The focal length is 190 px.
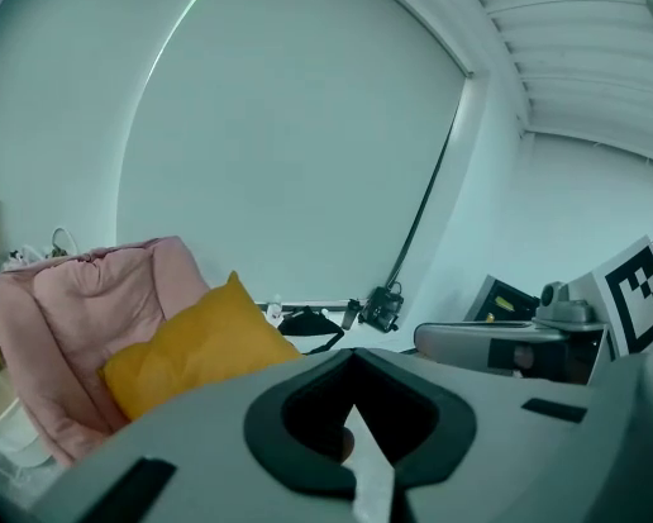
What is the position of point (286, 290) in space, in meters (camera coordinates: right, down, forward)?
(-0.241, 0.175, 1.137)

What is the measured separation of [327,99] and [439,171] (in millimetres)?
1005

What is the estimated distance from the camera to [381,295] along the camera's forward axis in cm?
142.6

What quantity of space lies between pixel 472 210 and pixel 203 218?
1.821 m

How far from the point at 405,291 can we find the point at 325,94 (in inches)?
56.17

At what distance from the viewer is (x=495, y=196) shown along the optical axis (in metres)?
1.367

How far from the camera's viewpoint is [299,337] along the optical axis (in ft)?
3.556

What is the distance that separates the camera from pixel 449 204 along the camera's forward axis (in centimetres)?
118.0

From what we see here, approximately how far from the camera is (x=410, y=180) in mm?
1192

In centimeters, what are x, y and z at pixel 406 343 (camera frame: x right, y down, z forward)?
(74.0, 78.0, 160.6)

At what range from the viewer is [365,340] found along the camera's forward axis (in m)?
1.291

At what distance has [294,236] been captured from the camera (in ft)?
3.328

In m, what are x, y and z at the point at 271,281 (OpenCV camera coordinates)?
(-0.312, 0.114, 1.066)

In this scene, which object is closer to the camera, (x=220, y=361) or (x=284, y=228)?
(x=220, y=361)

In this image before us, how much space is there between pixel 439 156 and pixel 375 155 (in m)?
0.655

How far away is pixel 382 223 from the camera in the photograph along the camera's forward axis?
124.5 cm

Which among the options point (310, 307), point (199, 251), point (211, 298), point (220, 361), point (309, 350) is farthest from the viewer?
point (310, 307)

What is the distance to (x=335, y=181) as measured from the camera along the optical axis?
0.981 metres

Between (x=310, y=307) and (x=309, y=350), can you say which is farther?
(x=310, y=307)

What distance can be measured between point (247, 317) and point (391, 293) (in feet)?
3.859

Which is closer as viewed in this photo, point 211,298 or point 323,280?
point 211,298

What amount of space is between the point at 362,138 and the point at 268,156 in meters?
0.518

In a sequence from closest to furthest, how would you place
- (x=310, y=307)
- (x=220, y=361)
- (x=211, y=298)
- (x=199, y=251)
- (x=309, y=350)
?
(x=220, y=361), (x=211, y=298), (x=199, y=251), (x=309, y=350), (x=310, y=307)
